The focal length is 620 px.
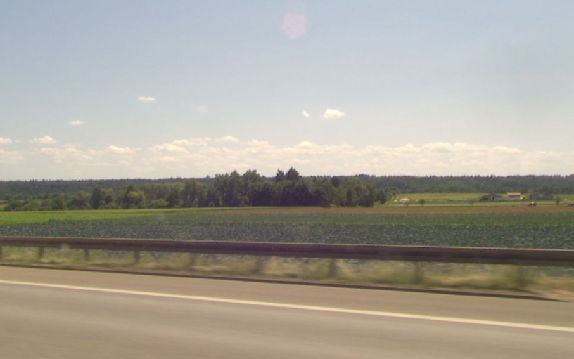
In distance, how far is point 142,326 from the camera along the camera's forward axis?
28.1ft

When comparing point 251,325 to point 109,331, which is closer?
point 109,331

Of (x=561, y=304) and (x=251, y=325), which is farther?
(x=561, y=304)

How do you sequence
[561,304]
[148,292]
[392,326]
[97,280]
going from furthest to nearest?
[97,280] > [148,292] > [561,304] > [392,326]

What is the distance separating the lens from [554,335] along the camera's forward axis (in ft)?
26.4

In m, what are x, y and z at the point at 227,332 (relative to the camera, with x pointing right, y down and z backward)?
(-0.78, 1.94, -8.11)

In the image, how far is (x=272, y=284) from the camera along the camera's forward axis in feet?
44.9

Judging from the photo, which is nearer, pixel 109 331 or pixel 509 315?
pixel 109 331

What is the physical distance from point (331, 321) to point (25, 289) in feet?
23.8

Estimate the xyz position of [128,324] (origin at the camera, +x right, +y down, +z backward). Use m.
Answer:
(-2.28, 2.00, -8.74)

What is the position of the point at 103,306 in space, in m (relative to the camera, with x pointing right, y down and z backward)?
(-3.14, 2.09, -10.42)

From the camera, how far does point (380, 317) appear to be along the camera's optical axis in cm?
951

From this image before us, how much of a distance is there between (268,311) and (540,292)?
5.28 m

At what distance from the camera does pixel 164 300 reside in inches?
439

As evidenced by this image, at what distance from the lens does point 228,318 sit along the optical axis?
929 cm

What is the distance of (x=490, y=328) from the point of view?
8.62m

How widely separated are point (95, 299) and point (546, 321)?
25.4 ft

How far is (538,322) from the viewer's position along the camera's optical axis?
904 centimetres

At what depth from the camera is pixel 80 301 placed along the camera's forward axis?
11014 mm

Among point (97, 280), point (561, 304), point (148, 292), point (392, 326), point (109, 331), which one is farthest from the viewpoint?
point (97, 280)

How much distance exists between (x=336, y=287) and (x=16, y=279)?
7.94 meters

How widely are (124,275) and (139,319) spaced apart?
23.3 ft

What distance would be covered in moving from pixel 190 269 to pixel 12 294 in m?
4.60
